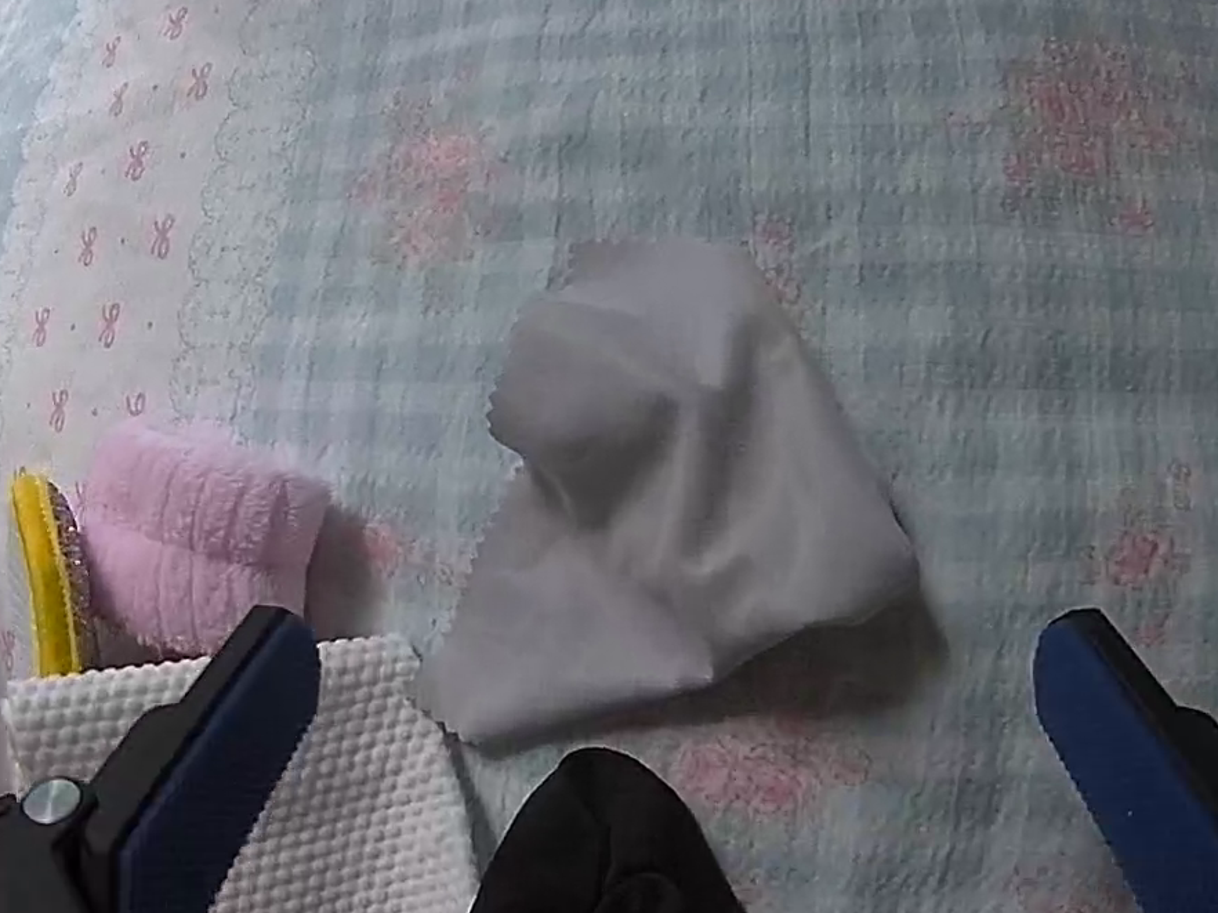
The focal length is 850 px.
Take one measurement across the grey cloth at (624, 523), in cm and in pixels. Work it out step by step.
True size ≈ 9.0 cm
Endpoints: (533, 299), (693, 690)
Apparent size = √((693 - 533)² + (690 - 299)²) = 422 px
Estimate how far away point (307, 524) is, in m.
0.186
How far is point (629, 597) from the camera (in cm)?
17.5
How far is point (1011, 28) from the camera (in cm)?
18.9
